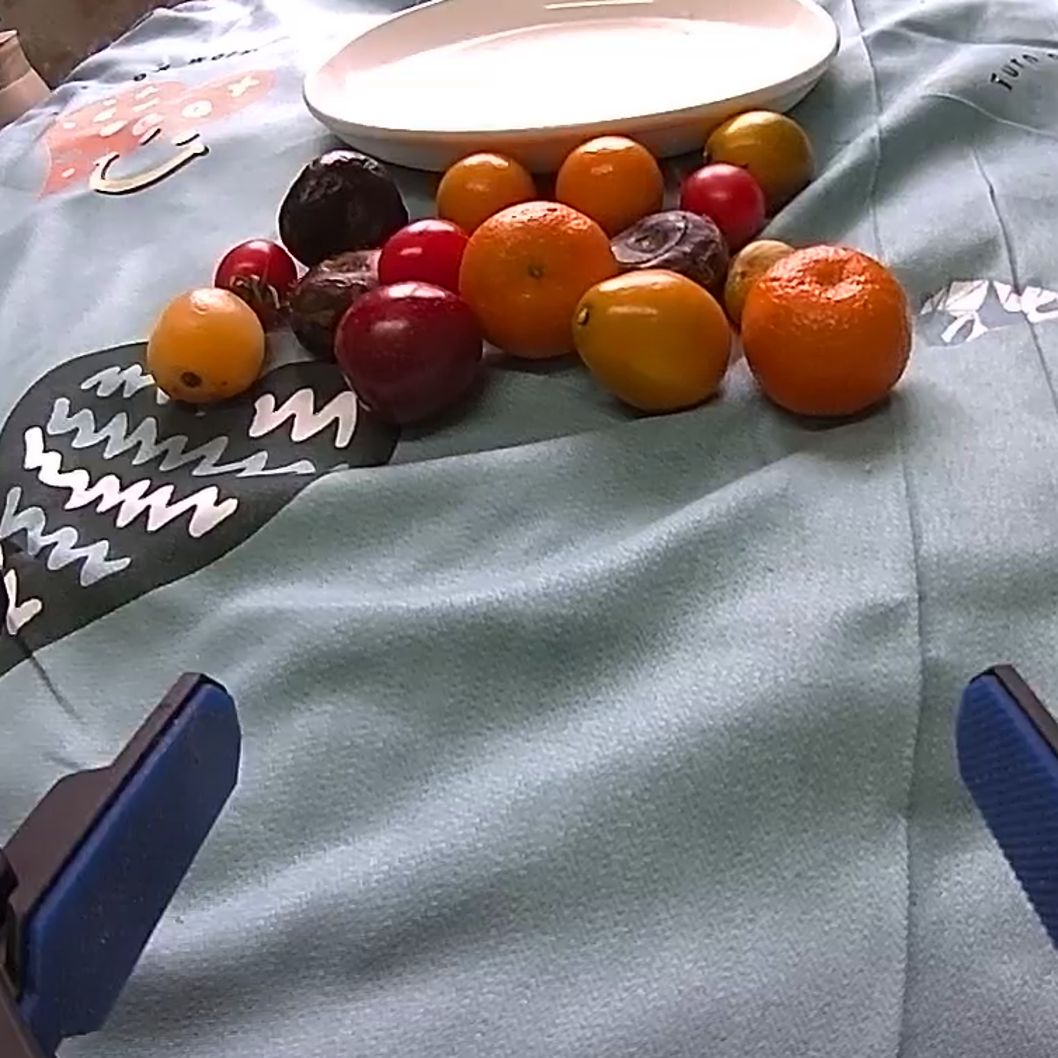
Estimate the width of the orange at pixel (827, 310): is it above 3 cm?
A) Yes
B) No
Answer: A
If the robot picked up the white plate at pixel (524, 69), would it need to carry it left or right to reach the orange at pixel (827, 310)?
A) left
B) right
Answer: B
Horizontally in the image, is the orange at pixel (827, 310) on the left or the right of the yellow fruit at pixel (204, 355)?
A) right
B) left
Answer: A
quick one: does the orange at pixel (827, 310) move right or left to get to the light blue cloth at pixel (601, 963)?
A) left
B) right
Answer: A
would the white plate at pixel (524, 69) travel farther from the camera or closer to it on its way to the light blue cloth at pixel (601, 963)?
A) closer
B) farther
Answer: A
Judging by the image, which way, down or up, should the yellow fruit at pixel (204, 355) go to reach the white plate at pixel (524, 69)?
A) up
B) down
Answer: A
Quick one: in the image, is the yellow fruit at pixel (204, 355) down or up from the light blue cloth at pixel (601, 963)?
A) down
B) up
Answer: B
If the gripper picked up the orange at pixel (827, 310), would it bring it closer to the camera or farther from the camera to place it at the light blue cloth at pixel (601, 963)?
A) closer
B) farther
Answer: A
